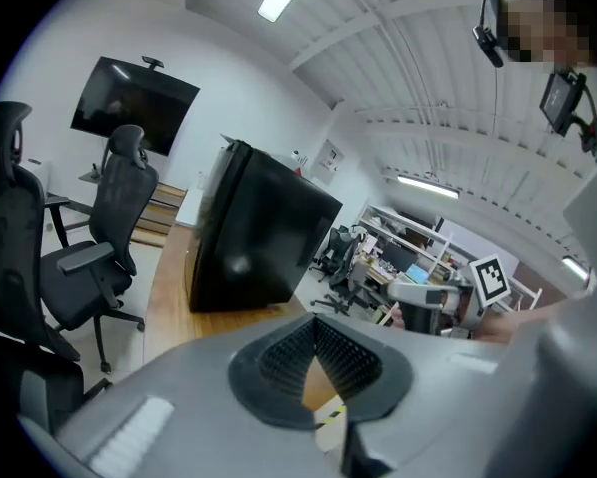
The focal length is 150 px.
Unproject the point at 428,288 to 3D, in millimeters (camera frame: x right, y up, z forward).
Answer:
(166, -64, 150)

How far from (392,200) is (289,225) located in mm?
4379

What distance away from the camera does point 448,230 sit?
275.3 centimetres

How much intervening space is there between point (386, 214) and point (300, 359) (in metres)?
3.866

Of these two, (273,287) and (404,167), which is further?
(404,167)

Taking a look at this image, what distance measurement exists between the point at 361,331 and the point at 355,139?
9.831ft

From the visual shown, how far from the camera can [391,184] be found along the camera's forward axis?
3562mm

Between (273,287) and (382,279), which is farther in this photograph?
(382,279)

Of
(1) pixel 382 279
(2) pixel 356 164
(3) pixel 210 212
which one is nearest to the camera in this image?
(3) pixel 210 212

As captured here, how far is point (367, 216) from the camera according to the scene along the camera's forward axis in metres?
3.441

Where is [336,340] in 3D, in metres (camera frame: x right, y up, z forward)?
(0.023, -0.063, 0.081)

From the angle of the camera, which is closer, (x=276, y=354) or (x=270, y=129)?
(x=276, y=354)

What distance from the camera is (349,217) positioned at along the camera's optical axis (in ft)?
10.383

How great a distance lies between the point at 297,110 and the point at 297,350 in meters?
2.474

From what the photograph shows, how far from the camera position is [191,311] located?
1.273 feet

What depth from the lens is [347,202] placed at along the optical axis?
2.892 meters

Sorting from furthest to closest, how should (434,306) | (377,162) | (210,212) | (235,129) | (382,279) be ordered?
(377,162) > (382,279) > (235,129) > (210,212) > (434,306)

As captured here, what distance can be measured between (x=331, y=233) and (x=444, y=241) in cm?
221.6

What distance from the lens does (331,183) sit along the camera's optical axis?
7.990 feet

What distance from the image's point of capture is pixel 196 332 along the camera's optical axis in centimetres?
34.0

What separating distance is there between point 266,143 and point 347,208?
1.971 meters

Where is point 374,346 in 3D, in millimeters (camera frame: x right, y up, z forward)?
(36, -53, 59)

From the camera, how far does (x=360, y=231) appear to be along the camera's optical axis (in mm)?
1650
